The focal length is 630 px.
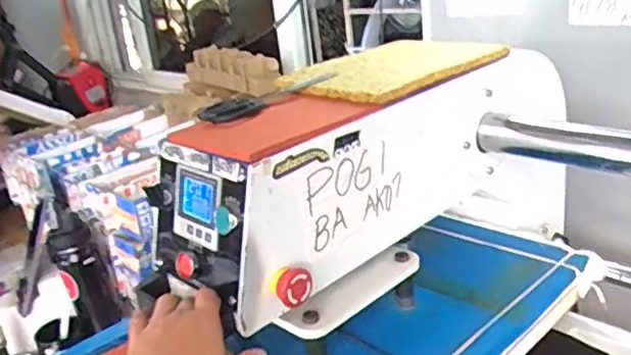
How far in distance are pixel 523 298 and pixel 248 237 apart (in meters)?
0.378

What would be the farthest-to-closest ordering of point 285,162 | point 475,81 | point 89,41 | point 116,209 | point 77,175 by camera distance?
point 89,41 > point 77,175 > point 116,209 > point 475,81 > point 285,162

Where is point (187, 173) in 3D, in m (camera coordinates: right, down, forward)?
(-0.128, -0.004, 0.626)

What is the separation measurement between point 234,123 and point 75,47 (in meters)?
1.485

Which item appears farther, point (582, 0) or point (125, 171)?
point (125, 171)

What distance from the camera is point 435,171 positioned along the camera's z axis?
2.451 feet

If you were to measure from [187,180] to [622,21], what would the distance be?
2.406 ft

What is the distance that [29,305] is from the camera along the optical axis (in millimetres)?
1215

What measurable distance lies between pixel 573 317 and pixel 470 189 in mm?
424

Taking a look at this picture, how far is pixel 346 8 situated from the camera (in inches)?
63.94

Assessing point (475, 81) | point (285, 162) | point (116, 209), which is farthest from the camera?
point (116, 209)

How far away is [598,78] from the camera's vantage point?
1040 mm

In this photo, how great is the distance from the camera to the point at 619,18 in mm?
968

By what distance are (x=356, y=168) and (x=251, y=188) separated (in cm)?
14.0

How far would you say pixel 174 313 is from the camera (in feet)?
1.786

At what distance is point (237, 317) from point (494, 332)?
310mm

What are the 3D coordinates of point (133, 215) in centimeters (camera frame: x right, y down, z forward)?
(-31.9, 6.7, 109.8)

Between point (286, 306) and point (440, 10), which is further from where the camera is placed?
point (440, 10)

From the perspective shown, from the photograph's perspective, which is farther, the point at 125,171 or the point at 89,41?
the point at 89,41

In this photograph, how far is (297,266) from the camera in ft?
1.965

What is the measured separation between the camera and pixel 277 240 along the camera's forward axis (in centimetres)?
59.2

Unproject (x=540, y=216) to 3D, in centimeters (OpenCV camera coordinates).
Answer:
(35.9, 6.3, 100.0)

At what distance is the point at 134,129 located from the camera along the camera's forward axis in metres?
1.562
